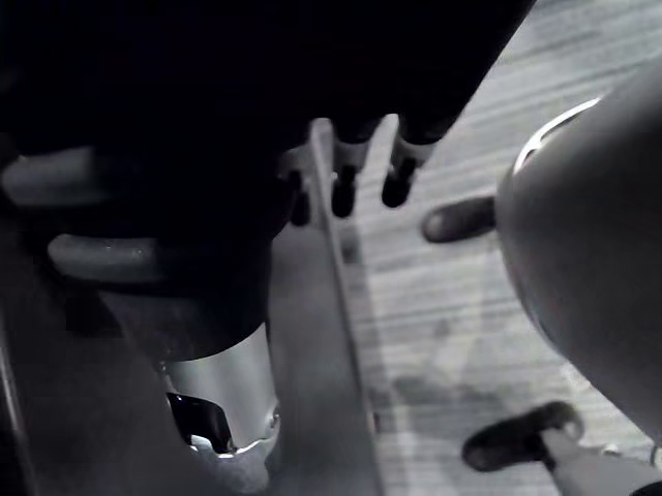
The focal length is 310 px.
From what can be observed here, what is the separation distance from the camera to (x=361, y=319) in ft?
1.88

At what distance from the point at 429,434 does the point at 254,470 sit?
1.770ft

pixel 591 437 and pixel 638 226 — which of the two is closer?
pixel 638 226

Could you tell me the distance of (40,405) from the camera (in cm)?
9.1

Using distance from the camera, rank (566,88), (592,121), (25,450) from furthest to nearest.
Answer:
1. (566,88)
2. (592,121)
3. (25,450)

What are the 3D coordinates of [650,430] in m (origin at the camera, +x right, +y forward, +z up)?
(0.133, 0.123, -0.070)

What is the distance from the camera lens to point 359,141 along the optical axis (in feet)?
0.45

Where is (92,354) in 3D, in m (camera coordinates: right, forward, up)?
(-0.079, 0.106, -0.033)

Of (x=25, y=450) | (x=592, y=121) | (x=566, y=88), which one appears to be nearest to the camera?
(x=25, y=450)

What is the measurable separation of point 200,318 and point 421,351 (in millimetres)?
544

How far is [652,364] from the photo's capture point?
106mm

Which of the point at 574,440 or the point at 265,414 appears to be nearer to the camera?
the point at 265,414

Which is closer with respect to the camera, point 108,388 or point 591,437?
point 108,388

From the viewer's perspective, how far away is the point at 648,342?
105mm

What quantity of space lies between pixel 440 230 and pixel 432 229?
1.1 centimetres

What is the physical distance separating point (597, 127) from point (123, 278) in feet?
0.54

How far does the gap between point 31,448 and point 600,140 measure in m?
0.21

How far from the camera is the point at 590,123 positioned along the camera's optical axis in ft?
0.42

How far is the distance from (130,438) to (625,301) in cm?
18.3

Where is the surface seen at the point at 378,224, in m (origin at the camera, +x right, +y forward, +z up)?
(0.099, 0.559, 0.062)

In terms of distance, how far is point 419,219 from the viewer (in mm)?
540

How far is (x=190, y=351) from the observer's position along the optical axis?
0.07 meters

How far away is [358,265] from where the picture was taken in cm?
57.0
